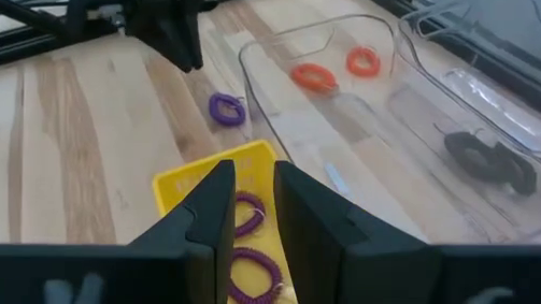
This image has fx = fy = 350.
1. How far forward of the tool tip is the purple coil @ (246, 254), along the tool axis?
(A) 147 mm
(B) 246 mm
A
2. What is the distance between the camera and the purple keychain @ (227, 120)?
(A) 912 mm
(B) 198 mm
(C) 1956 mm
(D) 425 mm
D
3. Along the approach direction, how far must the gripper still advance to reach the orange spring keychain @ (361, 53)?
(A) 397 mm
(B) 788 mm
A
